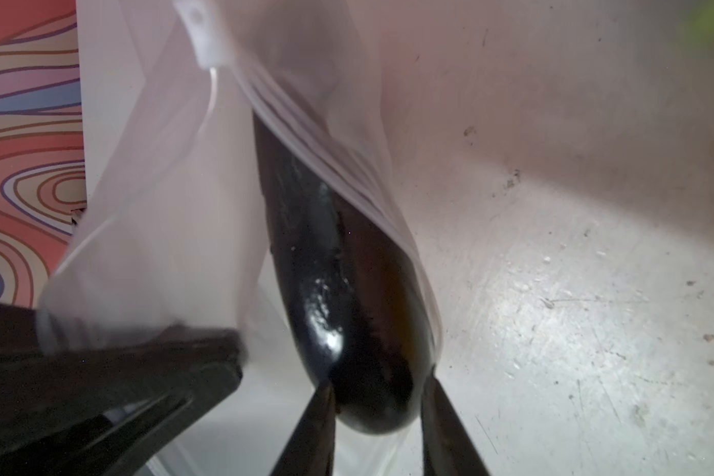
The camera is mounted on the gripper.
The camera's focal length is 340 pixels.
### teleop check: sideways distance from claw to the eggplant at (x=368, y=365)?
0.4 centimeters to the left

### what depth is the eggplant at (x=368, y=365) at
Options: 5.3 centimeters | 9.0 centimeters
9.0 centimeters

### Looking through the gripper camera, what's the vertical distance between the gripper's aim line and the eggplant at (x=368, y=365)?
1.2 centimeters up

